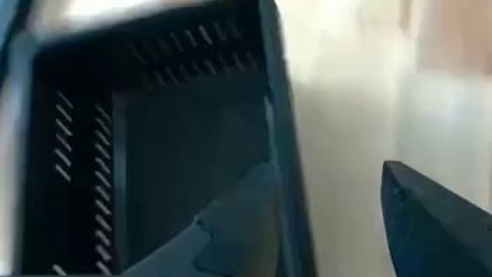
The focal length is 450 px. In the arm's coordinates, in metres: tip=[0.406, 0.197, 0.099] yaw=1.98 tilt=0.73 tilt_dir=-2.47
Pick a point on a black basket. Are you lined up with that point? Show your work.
Black basket: at (151, 130)
Spot straight below the gripper: (368, 225)
Gap right in the picture ≈ -0.108 m
Gap up in the picture ≈ 0.048 m
Picture right, in the arm's axes = (cos(yaw), sin(yaw)) = (cos(1.98), sin(1.98)) = (-0.398, 0.917)
Picture up, in the arm's axes = (-sin(yaw), cos(yaw)) = (-0.917, -0.398)
Move = gap right * picture right + gap up * picture up = -0.108 * (-0.398, 0.917) + 0.048 * (-0.917, -0.398) = (-0.001, -0.118) m
New position = tip + move = (0.406, 0.197) + (-0.001, -0.118) = (0.405, 0.079) m
Length of the move = sqrt((-0.001)^2 + (-0.118)^2) = 0.118 m
Lined up (within 0.02 m)? 0.118 >= 0.02, so no
